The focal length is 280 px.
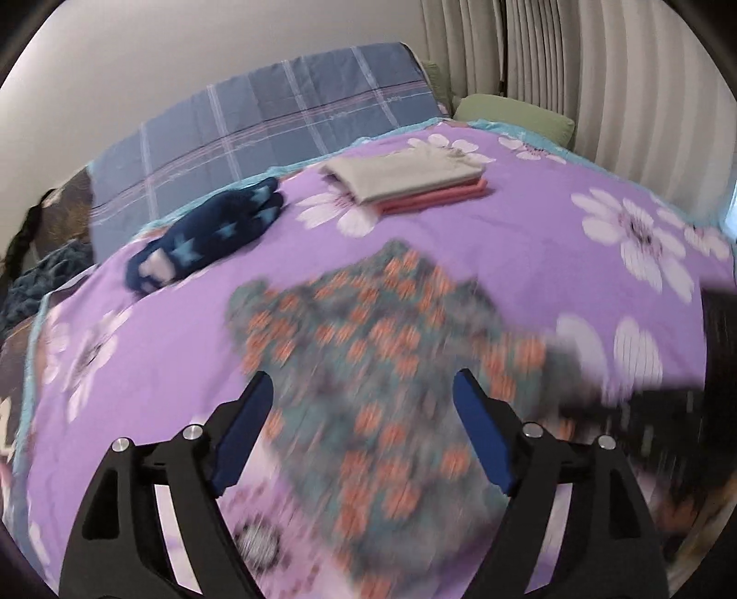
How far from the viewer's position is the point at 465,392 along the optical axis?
102 millimetres

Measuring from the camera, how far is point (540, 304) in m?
0.249

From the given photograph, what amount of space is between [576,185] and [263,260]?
559 millimetres

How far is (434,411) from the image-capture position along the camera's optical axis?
0.192 m

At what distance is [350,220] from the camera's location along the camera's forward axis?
0.402m

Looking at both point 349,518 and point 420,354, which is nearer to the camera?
point 349,518

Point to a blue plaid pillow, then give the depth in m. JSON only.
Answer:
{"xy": [277, 120], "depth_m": 0.834}

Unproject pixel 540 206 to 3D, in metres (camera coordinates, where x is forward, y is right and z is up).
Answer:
(0.357, 0.267, 0.144)

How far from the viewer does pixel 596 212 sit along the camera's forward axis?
1.039ft

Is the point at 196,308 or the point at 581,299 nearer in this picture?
the point at 581,299

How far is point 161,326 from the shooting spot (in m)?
0.325

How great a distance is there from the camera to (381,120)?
3.088 ft

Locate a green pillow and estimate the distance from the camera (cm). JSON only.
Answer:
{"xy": [511, 115], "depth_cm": 81.1}

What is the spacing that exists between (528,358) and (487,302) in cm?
7.4

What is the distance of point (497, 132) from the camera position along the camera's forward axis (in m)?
0.734

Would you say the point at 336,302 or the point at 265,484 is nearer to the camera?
the point at 265,484

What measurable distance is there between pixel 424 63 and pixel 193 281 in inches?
54.65

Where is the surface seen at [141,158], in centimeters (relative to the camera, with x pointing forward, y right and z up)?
(68.3, -81.3, 51.4)

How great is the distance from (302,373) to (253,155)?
34.13 inches
